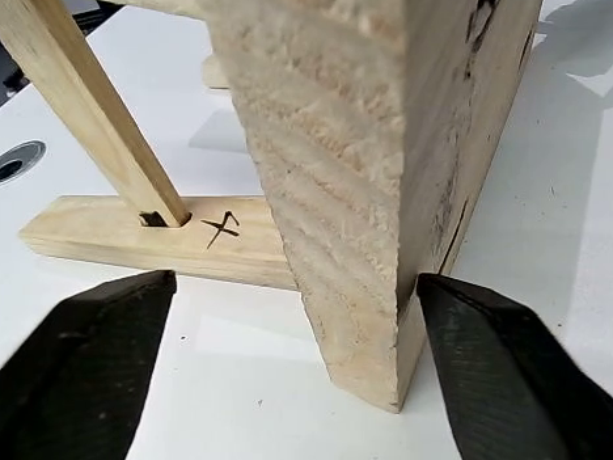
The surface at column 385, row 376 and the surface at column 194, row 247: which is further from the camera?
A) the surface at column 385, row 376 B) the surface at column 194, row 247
B)
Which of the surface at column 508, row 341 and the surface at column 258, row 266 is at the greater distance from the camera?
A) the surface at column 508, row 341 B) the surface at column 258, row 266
B)
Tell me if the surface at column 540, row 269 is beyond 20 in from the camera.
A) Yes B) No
B)
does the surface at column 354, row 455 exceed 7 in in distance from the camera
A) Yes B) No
B)
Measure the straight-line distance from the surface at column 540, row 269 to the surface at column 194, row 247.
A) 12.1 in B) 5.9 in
B)
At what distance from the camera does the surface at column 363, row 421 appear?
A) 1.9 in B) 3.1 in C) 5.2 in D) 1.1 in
C)
